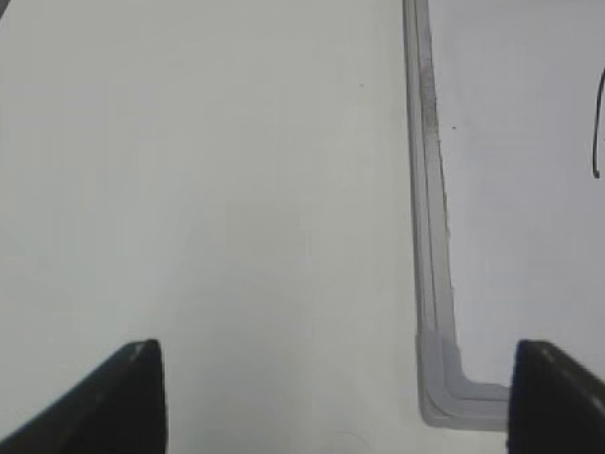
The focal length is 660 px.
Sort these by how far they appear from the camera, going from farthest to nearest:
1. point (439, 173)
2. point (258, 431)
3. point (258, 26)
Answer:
point (258, 26) → point (439, 173) → point (258, 431)

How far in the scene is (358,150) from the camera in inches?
17.82

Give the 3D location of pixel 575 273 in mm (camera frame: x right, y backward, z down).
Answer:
(159, -387, 27)

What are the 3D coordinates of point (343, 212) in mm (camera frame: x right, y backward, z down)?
(26, -423, -9)

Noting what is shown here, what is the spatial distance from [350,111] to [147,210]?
159mm

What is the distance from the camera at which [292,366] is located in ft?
1.192

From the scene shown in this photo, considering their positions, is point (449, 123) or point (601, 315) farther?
point (449, 123)

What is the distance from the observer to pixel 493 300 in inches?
14.88

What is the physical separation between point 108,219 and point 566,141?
30.6 centimetres

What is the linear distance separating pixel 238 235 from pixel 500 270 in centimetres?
15.9

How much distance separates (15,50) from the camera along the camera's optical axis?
0.519m

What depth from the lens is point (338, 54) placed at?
510mm

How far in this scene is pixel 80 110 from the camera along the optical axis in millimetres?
481

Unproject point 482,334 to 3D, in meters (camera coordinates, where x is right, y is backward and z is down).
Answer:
(0.099, -0.366, 0.059)

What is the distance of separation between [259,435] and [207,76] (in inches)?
10.81

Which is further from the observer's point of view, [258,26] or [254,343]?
[258,26]

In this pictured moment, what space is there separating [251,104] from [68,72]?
0.144 metres

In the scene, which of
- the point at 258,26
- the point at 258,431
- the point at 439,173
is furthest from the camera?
the point at 258,26

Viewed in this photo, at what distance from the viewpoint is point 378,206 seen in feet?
1.395

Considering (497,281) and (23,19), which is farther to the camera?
(23,19)

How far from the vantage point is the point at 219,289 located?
39.2cm

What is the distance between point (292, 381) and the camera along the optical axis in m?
0.358

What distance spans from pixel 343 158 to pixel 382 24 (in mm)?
145
